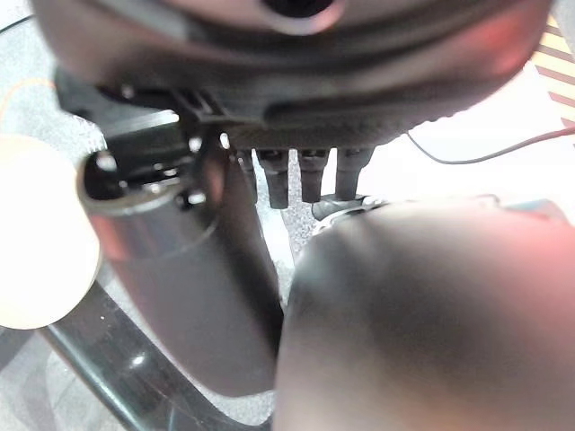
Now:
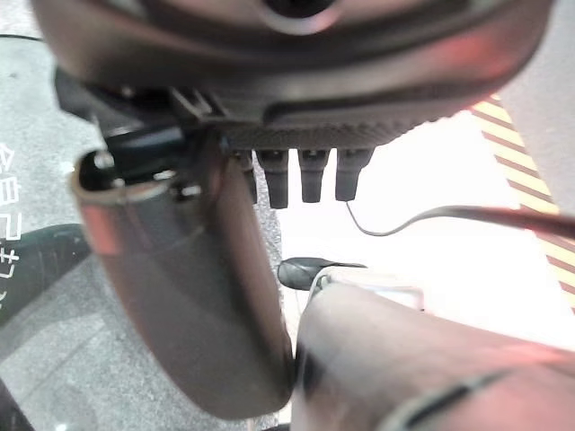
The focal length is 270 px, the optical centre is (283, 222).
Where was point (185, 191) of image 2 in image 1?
moved
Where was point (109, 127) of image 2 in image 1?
on the gripper
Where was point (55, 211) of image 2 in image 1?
hidden
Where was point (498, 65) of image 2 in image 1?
on the gripper
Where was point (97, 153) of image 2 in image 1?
on the gripper
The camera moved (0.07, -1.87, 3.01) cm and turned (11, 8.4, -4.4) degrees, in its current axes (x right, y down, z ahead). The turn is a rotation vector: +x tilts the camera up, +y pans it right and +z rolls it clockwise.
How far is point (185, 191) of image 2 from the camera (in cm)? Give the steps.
Same point in image 1: it moved, so can't triangulate
Depth ≈ 5.3 cm
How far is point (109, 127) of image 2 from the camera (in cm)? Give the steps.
Same point in image 1: it moves with the camera, so can't triangulate
Depth ≈ 5.1 cm
